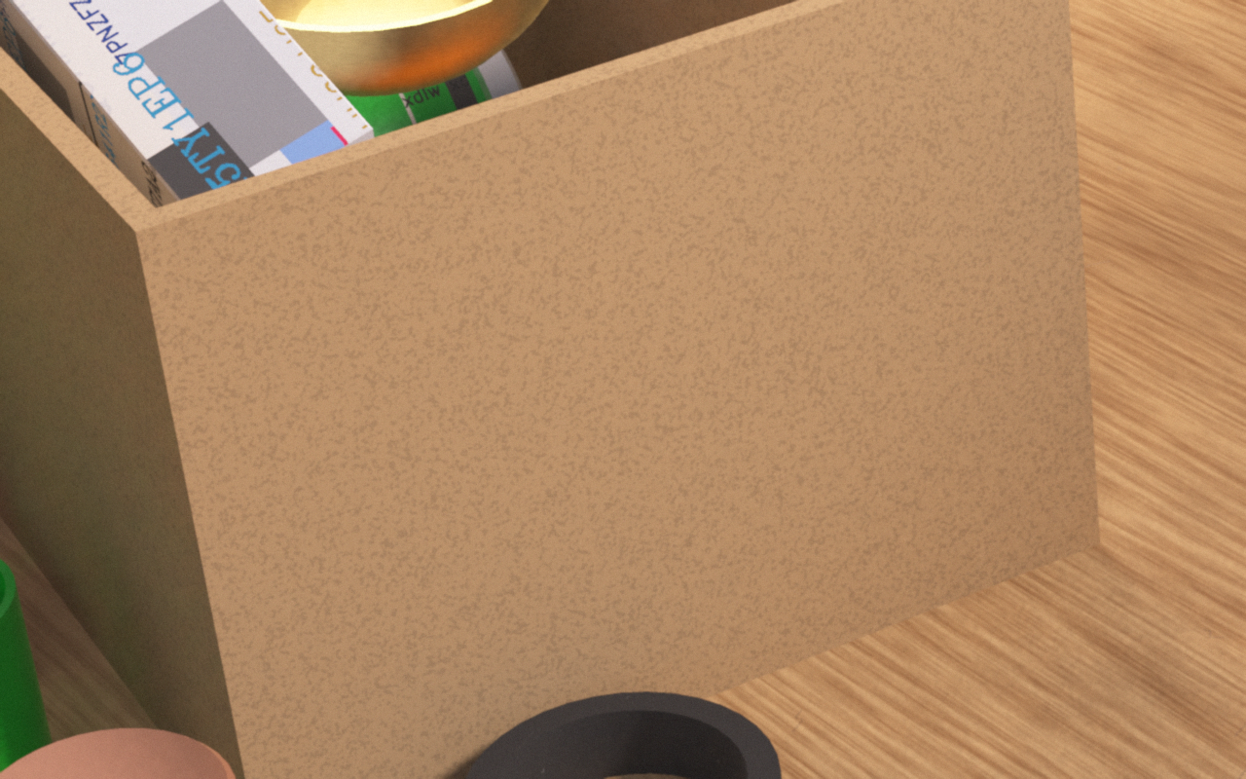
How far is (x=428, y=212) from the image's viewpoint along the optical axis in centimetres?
107.3

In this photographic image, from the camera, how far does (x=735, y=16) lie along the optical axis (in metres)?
1.350

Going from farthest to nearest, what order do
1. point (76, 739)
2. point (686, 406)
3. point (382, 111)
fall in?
point (382, 111) > point (686, 406) > point (76, 739)

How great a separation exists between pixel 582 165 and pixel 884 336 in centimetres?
13.0

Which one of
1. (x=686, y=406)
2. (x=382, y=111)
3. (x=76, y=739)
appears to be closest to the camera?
(x=76, y=739)

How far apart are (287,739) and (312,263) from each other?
6.07 inches

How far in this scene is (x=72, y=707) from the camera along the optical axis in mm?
1230

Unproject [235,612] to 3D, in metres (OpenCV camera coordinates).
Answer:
(-0.113, 0.065, 1.099)

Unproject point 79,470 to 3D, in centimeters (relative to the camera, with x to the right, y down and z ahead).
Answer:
(-17.2, 2.6, 119.6)

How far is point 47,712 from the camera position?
1.229 meters

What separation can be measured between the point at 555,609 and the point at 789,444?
0.089 metres

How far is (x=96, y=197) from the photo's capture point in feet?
3.474

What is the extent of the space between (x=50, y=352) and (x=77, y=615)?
129 millimetres

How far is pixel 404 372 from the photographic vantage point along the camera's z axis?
3.580 ft

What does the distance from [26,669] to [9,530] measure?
0.613 feet

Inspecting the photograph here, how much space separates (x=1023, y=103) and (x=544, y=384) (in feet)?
0.568

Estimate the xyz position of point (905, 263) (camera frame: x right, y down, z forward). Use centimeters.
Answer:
(8.7, -3.9, 115.9)

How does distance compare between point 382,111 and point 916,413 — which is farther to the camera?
point 382,111

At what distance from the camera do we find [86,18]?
1.173m

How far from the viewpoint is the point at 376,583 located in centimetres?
111.8

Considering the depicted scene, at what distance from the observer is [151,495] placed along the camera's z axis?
1.116 meters

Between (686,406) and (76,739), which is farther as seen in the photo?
(686,406)
